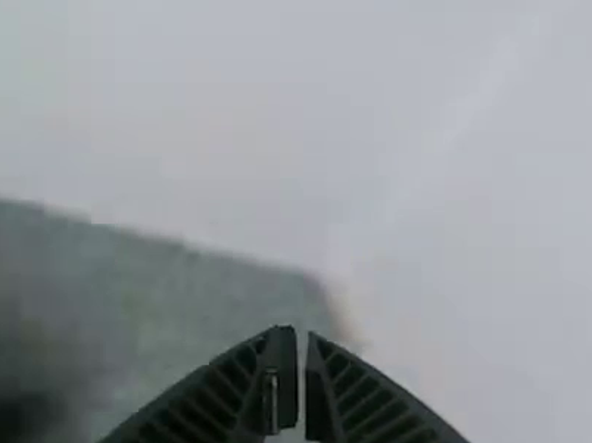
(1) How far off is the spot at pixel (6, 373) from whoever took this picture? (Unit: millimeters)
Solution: ~440 mm
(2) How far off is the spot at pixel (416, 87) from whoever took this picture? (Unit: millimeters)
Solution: ~645 mm
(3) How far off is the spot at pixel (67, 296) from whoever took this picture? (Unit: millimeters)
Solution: ~512 mm
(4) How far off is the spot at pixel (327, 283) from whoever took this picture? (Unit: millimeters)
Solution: ~754 mm
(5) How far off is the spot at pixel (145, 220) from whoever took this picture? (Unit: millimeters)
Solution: ~641 mm
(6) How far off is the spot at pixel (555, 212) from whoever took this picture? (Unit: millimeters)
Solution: ~560 mm
